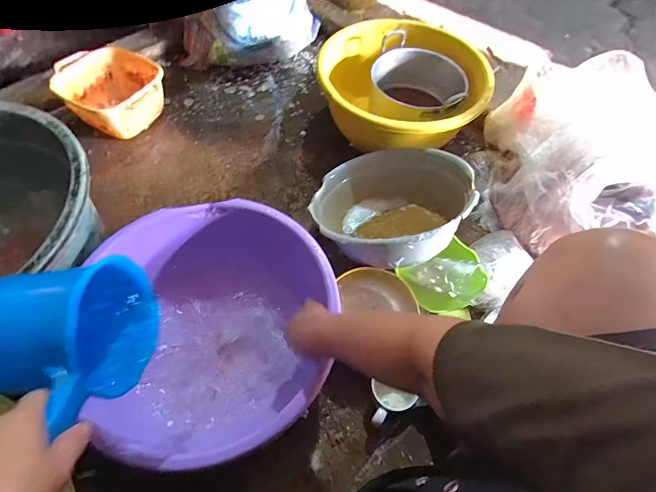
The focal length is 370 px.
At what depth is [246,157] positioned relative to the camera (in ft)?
3.22

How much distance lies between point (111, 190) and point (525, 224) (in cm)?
98.7

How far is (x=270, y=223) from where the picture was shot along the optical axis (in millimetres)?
674

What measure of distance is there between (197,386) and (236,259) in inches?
9.67

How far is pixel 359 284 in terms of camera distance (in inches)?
31.20

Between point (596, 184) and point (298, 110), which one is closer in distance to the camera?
point (596, 184)

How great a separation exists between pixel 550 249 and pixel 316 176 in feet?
2.04

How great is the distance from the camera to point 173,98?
1.08m

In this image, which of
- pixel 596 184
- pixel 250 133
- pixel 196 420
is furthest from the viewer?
pixel 250 133

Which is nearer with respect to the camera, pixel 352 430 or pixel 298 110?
pixel 352 430

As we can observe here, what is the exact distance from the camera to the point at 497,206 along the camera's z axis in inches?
34.47

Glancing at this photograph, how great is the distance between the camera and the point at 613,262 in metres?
0.37

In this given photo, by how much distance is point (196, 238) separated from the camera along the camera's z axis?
0.75 meters

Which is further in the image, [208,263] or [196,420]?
[208,263]

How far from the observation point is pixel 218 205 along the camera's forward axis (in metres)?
0.70

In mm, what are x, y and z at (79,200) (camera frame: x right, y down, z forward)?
(-384, -71, 569)

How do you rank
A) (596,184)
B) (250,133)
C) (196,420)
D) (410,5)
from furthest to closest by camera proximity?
(410,5)
(250,133)
(596,184)
(196,420)

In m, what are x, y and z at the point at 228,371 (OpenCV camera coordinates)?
(-0.186, 0.236, 0.689)

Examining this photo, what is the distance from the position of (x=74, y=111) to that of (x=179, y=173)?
0.962ft

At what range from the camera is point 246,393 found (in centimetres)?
66.5

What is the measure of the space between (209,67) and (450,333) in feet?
3.84

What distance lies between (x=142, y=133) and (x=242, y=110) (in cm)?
28.3

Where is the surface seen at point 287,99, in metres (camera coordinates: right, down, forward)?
(-0.123, -0.439, 1.104)
